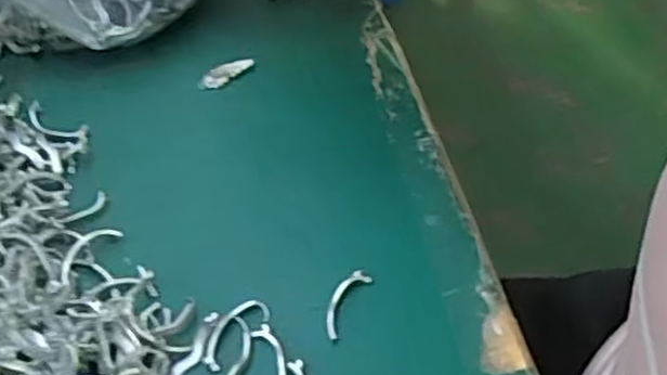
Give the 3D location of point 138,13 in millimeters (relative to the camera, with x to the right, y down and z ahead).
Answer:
(-100, -89, 387)

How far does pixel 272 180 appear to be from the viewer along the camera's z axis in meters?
0.350

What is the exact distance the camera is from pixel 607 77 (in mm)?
1270

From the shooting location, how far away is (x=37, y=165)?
1.146 feet

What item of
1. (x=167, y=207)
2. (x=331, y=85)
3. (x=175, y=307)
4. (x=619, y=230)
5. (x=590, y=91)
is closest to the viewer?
(x=175, y=307)

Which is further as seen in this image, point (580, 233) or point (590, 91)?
point (590, 91)

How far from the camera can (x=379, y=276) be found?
1.033 feet

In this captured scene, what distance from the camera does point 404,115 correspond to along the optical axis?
0.365 metres

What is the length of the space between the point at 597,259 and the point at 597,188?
0.409 ft

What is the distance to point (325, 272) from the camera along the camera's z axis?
31.7 centimetres

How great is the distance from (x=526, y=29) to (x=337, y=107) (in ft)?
3.425

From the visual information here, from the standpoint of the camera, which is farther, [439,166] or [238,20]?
[238,20]

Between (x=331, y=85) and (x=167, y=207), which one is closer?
(x=167, y=207)

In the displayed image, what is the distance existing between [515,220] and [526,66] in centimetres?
32.2

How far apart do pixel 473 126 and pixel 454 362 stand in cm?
101.0

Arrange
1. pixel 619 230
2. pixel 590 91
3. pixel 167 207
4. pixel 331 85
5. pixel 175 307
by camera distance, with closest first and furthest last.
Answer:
1. pixel 175 307
2. pixel 167 207
3. pixel 331 85
4. pixel 619 230
5. pixel 590 91

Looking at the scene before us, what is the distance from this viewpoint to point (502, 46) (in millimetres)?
1355

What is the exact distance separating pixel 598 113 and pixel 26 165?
1089 millimetres

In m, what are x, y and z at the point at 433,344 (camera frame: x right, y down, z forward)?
(0.040, 0.062, 0.298)

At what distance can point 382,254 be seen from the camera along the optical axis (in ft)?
1.053

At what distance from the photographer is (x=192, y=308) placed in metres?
0.305

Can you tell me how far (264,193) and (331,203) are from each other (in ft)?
0.103

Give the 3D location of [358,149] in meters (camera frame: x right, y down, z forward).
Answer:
(0.012, -0.018, 0.357)
